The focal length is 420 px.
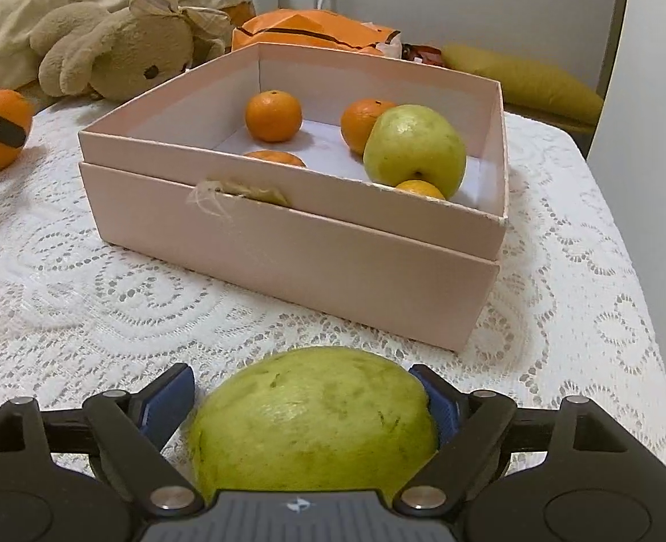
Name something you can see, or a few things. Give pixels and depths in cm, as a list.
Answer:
- pink box [293,241]: 16.3 cm
- green guava [313,427]: 9.2 cm
- green fruit [414,150]: 21.4 cm

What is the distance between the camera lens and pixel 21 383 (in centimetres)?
14.0

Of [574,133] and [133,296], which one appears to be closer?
[133,296]

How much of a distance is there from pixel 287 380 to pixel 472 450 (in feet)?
0.161

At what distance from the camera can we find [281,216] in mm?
157

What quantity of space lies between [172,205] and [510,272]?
0.170 meters

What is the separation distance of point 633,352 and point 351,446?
171 millimetres

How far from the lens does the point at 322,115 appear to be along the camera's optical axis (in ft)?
1.078

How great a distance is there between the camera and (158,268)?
7.83 inches

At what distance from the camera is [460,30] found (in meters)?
1.521

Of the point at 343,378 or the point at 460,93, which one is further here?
the point at 460,93

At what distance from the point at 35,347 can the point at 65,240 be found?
80 mm

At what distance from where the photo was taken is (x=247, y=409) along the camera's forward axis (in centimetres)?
9.7

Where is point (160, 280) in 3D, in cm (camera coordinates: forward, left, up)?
(19.2, 8.2, -0.5)

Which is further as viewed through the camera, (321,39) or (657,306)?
(657,306)

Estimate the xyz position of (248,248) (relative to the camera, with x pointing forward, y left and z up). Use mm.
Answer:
(174, 35, 9)

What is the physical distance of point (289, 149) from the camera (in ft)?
0.981

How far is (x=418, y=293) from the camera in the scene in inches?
6.25
